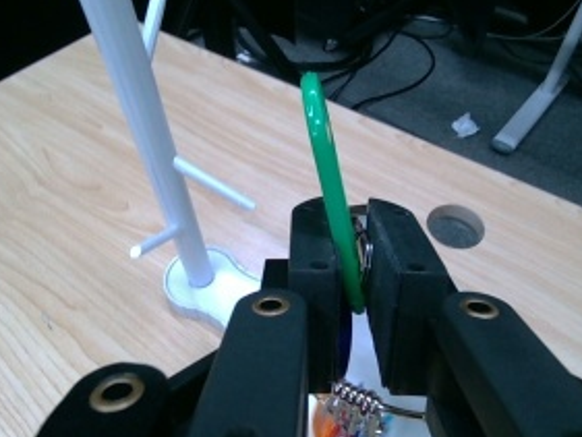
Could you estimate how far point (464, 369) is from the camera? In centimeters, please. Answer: 6 centimeters
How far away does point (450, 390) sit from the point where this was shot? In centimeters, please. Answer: 7 centimeters
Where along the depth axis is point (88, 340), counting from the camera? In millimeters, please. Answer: 341 millimeters
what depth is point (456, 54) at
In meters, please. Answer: 1.62 meters
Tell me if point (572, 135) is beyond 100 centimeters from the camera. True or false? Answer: True
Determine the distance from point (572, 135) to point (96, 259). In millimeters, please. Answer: 1420 millimeters
